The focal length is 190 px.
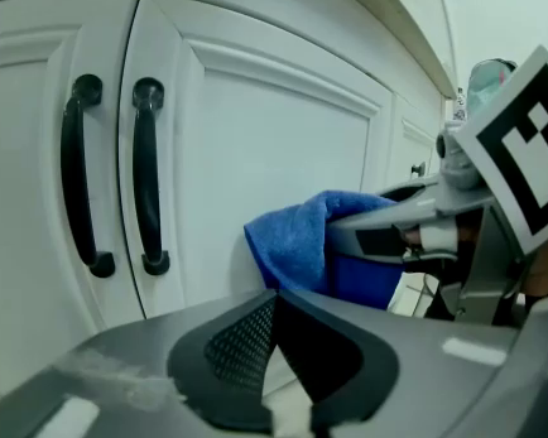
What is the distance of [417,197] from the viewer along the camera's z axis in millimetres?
110

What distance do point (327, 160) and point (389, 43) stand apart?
0.212 meters

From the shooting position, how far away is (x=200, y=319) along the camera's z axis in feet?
0.244

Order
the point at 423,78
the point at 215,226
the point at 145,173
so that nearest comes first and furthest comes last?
the point at 145,173, the point at 215,226, the point at 423,78

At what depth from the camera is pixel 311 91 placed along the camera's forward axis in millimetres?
142

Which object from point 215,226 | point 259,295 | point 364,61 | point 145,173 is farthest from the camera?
point 364,61

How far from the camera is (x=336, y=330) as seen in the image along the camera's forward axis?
69 mm

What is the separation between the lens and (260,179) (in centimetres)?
14.7

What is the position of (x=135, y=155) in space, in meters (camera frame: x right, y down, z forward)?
(-0.066, -0.028, 0.075)

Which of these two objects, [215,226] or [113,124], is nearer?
[113,124]

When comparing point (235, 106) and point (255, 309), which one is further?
point (235, 106)

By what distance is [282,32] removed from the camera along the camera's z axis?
10.7 cm

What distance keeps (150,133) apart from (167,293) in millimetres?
112

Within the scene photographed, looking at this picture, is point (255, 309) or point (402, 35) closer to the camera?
point (255, 309)

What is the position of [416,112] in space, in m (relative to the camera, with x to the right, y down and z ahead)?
(0.250, -0.177, 0.256)

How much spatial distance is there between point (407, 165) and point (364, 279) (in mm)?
267

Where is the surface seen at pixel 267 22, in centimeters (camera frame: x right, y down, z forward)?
(-0.5, -14.7, 9.9)

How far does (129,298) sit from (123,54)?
0.160 m

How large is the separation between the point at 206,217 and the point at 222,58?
11.1 centimetres

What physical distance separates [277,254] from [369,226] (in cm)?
6.4

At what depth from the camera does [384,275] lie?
13.2 cm

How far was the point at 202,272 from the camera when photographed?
143 mm

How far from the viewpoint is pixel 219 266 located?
0.152 metres
